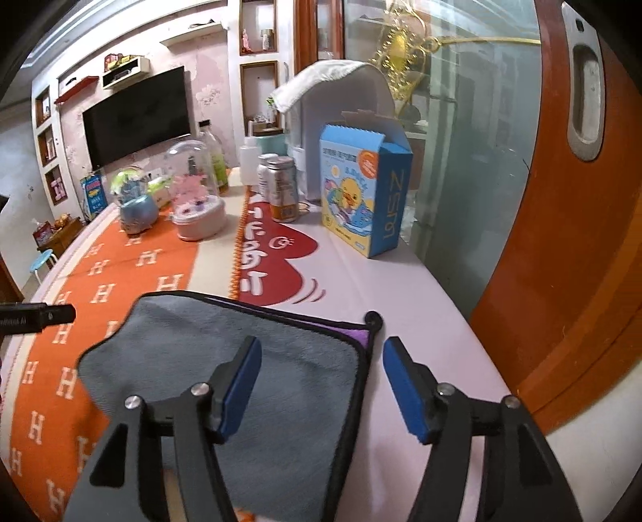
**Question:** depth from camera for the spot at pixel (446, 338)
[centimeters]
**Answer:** 23.7 cm.

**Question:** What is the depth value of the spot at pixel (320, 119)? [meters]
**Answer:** 0.368 m.

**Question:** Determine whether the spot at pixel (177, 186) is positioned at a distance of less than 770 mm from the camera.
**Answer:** Yes.

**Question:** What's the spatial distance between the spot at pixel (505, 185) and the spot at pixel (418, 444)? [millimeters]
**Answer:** 359 mm.

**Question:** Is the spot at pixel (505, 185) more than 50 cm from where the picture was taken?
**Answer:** No.

